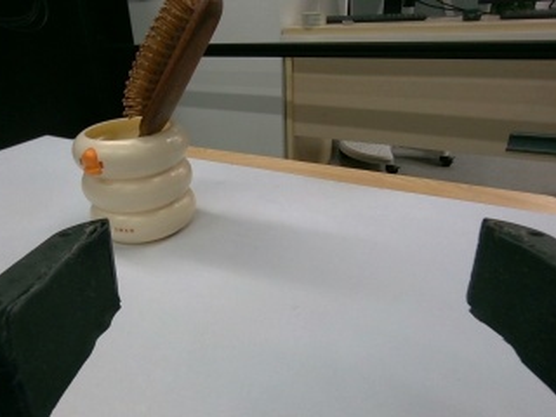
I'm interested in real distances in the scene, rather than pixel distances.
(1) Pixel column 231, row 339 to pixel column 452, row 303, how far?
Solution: approximately 15.4 centimetres
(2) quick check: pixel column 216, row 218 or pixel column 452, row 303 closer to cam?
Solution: pixel column 452, row 303
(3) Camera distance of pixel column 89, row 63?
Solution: approximately 142.0 centimetres
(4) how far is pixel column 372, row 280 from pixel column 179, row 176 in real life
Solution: approximately 19.0 centimetres
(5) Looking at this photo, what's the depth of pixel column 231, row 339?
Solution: approximately 24.3 centimetres
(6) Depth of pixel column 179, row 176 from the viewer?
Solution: approximately 34.4 centimetres
